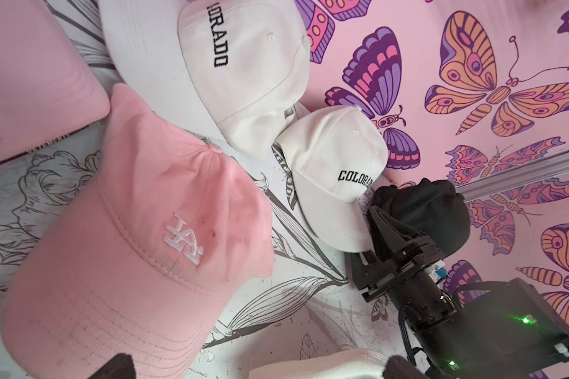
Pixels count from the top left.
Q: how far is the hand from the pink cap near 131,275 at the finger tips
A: 10.4 centimeters
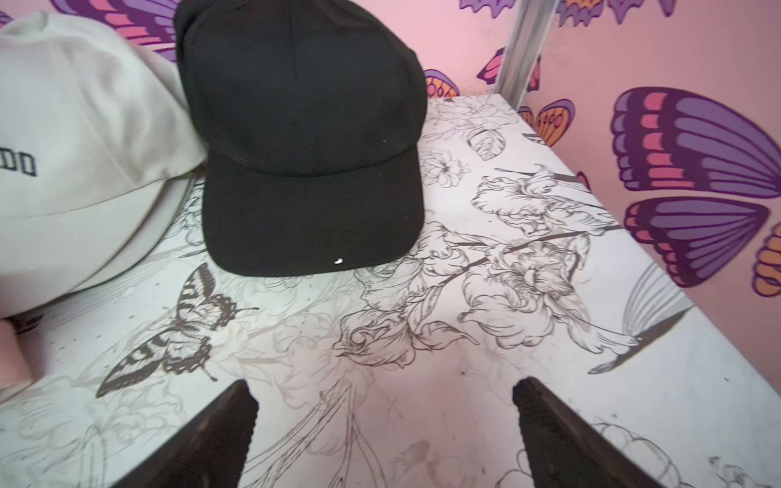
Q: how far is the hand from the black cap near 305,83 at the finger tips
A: 17.2 centimeters
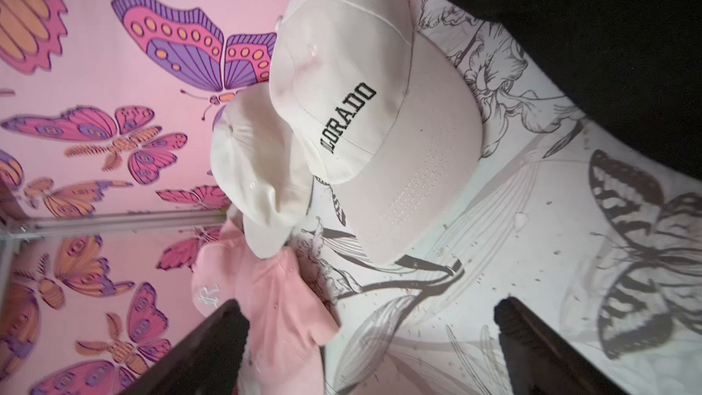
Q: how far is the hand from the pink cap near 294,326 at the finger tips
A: 25.6 centimeters
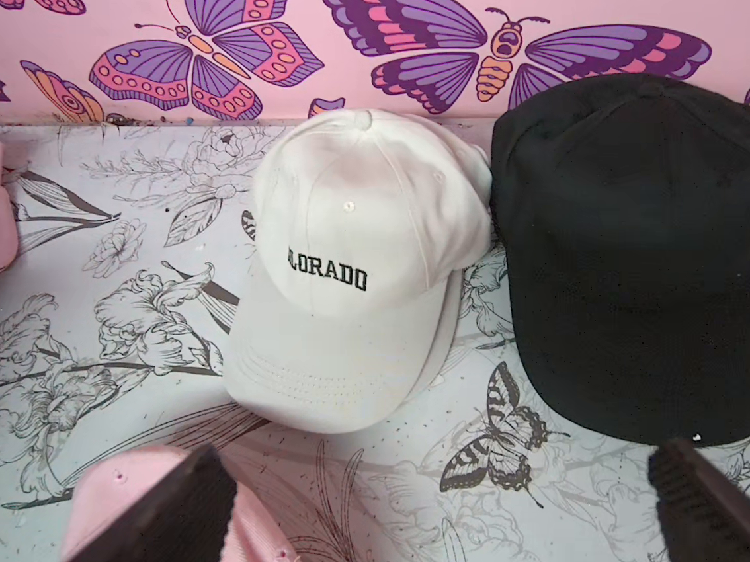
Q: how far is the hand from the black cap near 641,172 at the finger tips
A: 22.1 centimeters
